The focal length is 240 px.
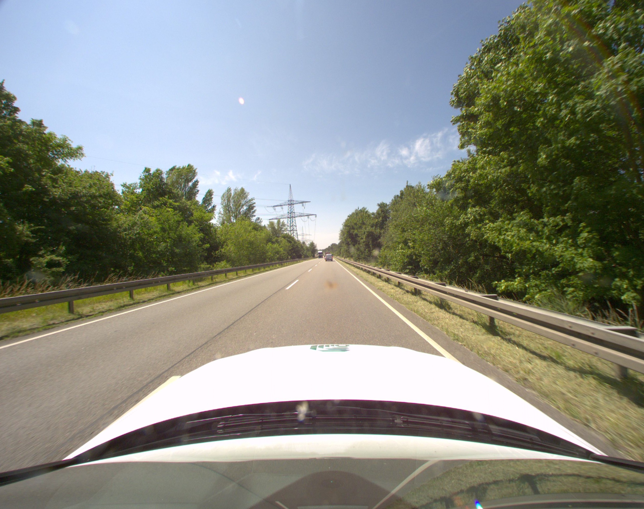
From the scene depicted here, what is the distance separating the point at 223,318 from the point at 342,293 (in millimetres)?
4661

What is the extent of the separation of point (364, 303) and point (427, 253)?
9475 millimetres

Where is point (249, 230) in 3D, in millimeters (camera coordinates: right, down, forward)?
(-11058, -3164, 34376)

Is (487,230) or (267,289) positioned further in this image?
(267,289)

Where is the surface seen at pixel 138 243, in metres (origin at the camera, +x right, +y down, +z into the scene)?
(-12.58, -0.63, 16.15)

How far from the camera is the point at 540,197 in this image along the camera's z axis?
6.96 metres

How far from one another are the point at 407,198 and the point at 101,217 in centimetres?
2389

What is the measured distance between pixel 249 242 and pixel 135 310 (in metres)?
27.0

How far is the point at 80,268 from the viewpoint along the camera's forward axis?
1150cm

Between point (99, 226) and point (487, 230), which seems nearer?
point (487, 230)

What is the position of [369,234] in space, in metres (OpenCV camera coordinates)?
(6.43, -2.73, 36.23)

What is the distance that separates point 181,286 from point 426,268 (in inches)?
611

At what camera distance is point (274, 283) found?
43.8 ft

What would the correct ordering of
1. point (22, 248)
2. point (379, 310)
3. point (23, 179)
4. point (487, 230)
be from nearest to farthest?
point (379, 310) < point (487, 230) < point (22, 248) < point (23, 179)

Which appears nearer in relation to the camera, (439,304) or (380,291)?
(439,304)

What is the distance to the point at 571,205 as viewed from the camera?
6.23 meters

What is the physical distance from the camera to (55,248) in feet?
37.8

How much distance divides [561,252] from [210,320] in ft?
29.4

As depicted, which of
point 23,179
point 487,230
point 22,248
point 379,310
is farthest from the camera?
point 23,179

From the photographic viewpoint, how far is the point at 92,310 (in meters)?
7.27

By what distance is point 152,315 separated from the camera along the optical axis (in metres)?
6.43

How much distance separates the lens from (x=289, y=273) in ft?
66.2

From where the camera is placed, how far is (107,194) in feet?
45.0
